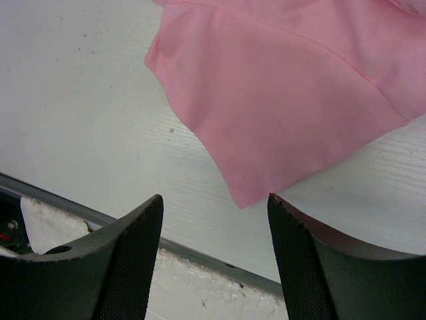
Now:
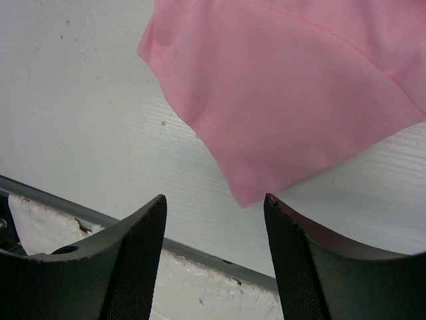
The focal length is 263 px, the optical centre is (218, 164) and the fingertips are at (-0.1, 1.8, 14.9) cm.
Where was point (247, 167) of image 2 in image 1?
[247, 171]
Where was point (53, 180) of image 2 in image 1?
[64, 183]
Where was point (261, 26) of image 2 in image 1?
[258, 39]
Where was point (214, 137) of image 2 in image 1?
[215, 141]
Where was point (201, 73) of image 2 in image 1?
[203, 82]
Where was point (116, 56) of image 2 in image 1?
[127, 66]
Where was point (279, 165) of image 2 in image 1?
[275, 168]
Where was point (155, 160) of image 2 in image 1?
[163, 165]
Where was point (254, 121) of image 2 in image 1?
[252, 127]
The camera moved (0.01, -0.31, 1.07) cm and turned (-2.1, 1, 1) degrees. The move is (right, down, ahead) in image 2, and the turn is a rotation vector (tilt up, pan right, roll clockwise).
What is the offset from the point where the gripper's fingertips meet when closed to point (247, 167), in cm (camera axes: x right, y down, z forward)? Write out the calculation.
Same point in image 1: (247, 171)
Lens distortion: small
Without the rotation = (247, 171) rotated by (2.1, -1, -1) degrees = (242, 161)
Parallax in y = 161 - 167 = -6 px, too small to triangulate
Depth by eye: about 19.3 cm
Right of the camera = (x - centre x) * depth / focal length = (247 - 218) * 19.3 / 263 = 2.1 cm
Down from the camera = (y - centre y) * depth / focal length = (167 - 164) * 19.3 / 263 = 0.2 cm
Offset = (right, down, depth) - fingertips = (2.1, 0.2, 19.3) - (-0.1, 1.8, 14.9) = (2.2, -1.6, 4.4) cm
Is that point where the fingertips would close? no
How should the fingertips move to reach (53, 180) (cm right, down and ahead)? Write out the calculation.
Same point in image 1: (64, 183)
Lens distortion: small
Without the rotation = (64, 183) rotated by (2.1, -1, -1) degrees = (58, 176)
Parallax in x = 58 - 53 = 5 px, too small to triangulate
Depth by eye: about 30.0 cm
Right of the camera: about -19.1 cm
Down from the camera: about 1.9 cm
Offset = (right, down, depth) - fingertips = (-19.1, 1.9, 30.0) - (-0.1, 1.8, 14.9) = (-19.0, 0.1, 15.1) cm
Is that point where the fingertips would close? no
